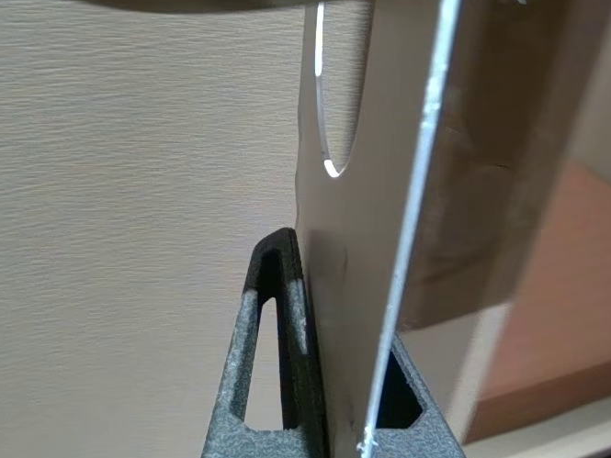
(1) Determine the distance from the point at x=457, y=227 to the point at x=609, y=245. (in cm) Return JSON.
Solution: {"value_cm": 73.7}
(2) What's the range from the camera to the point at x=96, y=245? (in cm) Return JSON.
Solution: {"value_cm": 17.6}
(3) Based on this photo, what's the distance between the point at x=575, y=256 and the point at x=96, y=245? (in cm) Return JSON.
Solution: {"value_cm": 77.7}
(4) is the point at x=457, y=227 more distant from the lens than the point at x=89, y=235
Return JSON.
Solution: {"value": true}
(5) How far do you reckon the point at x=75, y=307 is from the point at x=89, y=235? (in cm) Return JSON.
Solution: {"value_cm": 2.7}
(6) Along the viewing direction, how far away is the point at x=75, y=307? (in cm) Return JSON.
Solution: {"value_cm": 18.4}
